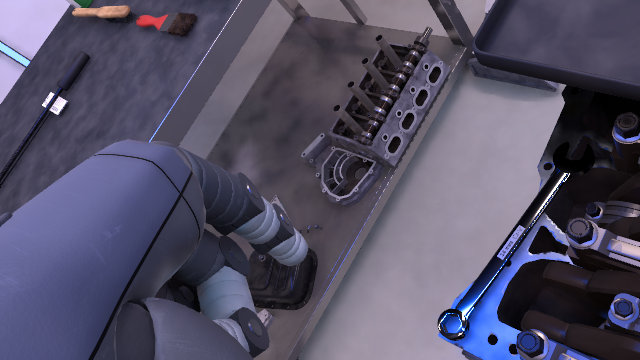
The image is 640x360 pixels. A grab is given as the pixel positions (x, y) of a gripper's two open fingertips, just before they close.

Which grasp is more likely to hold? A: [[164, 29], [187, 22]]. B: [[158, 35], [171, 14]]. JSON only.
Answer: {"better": "B", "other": "too_narrow"}

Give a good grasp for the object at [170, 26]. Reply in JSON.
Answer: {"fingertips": [[158, 39], [177, 11]]}

